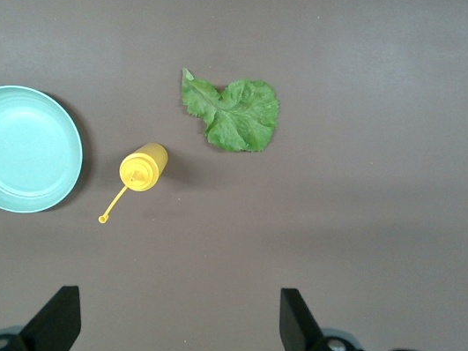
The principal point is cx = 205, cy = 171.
Operator: Give the coordinates of the green lettuce leaf relative to where the fingertips meet when the gripper is closed, in inches, camera axes x right, y down, z forward.
Robot: 2.5, -5.8, 14.4
Operator: What is the vector from the point where the gripper's fingertips close together to the yellow squeeze bottle? Camera axes: x right, y down, z forward. Unit: inches.
Robot: -2.5, -2.5, 9.3
